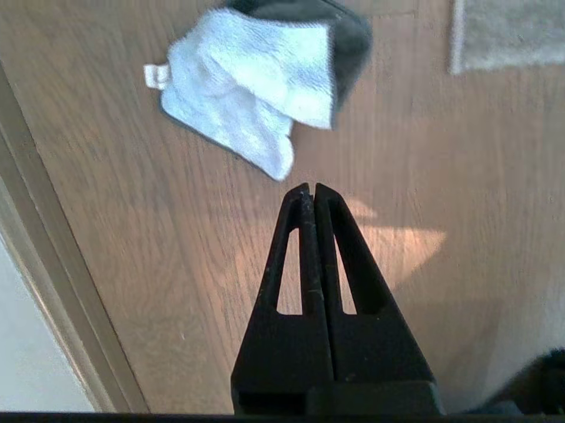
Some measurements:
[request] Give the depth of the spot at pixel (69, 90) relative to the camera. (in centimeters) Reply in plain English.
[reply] The spot at pixel (69, 90) has a depth from the camera of 35.1 cm.
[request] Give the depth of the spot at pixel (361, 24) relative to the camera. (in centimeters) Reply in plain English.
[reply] The spot at pixel (361, 24) has a depth from the camera of 32.5 cm.
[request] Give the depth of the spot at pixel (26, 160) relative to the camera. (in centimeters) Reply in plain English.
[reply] The spot at pixel (26, 160) has a depth from the camera of 36.5 cm.
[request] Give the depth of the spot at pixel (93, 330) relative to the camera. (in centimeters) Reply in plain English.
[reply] The spot at pixel (93, 330) has a depth from the camera of 45.2 cm.
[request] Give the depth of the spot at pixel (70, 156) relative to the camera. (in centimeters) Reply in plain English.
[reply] The spot at pixel (70, 156) has a depth from the camera of 38.2 cm.
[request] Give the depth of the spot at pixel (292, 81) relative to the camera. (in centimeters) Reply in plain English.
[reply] The spot at pixel (292, 81) has a depth from the camera of 29.1 cm.
